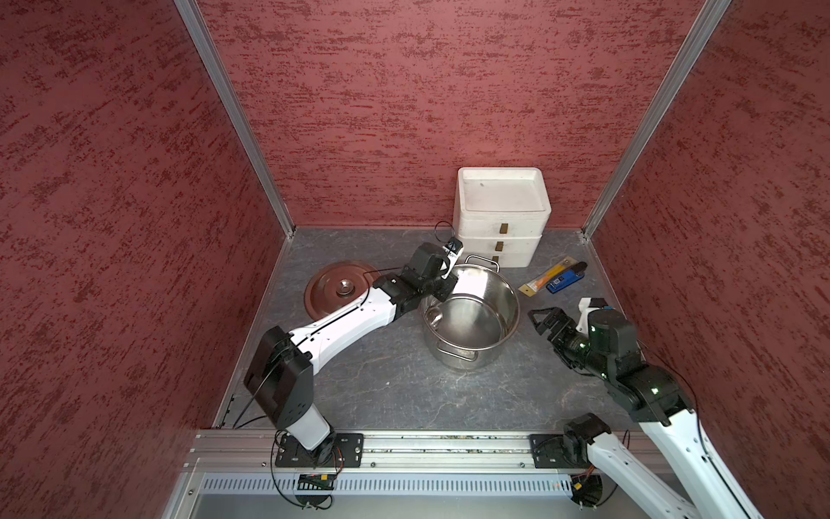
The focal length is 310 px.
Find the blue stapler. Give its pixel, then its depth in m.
(576, 271), 1.085 m
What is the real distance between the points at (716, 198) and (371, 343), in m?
0.948
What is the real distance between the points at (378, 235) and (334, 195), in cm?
21.6
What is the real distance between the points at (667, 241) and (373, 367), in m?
0.897
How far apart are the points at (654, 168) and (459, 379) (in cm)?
84.2
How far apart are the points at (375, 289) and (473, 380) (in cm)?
46.3
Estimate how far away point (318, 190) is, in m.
1.132
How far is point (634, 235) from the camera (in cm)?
101.1
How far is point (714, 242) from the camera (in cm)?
73.0
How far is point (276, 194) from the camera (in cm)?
111.3
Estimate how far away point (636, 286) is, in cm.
100.2
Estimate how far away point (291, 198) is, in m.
1.161
